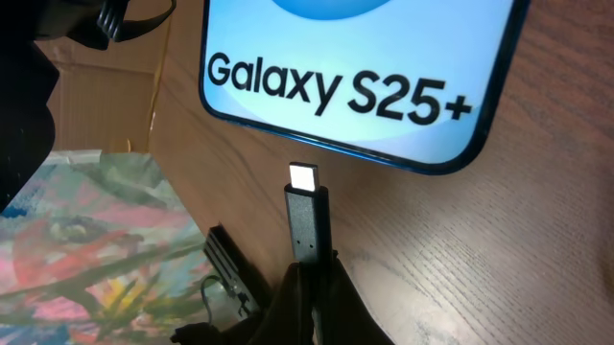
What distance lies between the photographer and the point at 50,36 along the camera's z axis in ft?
0.46

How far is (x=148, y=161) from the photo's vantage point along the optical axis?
81.8 centimetres

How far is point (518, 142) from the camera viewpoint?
0.25m

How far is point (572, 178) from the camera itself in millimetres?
228

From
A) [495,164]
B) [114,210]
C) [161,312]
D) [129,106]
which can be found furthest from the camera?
[161,312]

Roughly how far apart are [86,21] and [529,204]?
312mm

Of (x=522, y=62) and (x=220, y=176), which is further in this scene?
(x=220, y=176)

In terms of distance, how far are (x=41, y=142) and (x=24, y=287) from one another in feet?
3.22

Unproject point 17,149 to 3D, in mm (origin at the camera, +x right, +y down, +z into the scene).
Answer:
(-116, -8, 125)

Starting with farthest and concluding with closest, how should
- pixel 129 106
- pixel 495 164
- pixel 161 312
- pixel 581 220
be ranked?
pixel 161 312
pixel 129 106
pixel 495 164
pixel 581 220

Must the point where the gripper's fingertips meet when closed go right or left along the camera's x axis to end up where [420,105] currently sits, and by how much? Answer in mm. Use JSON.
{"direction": "right", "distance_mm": 23}

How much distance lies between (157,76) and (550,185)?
0.73 meters

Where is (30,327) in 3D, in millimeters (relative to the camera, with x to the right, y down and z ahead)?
(-797, 456, 900)

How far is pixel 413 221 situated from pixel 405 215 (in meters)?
0.01

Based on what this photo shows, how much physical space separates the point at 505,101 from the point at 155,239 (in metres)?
1.04

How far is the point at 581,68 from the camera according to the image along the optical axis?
0.720 ft

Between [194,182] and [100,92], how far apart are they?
27.5 centimetres

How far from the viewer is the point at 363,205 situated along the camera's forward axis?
357mm

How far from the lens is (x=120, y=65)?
636 mm

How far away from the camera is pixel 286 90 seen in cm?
7.5

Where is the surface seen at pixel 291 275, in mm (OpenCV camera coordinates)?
(-3, 27, 81)

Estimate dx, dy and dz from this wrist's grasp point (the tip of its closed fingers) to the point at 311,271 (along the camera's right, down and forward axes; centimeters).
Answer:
(0.2, -0.5, -0.2)

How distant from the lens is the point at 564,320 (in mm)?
239

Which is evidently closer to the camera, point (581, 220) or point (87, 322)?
point (581, 220)

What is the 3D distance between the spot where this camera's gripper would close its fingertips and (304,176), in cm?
3.4

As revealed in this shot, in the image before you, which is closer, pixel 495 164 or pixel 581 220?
pixel 581 220

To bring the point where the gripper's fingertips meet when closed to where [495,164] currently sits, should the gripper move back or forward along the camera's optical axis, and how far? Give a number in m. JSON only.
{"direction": "forward", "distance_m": 0.167}
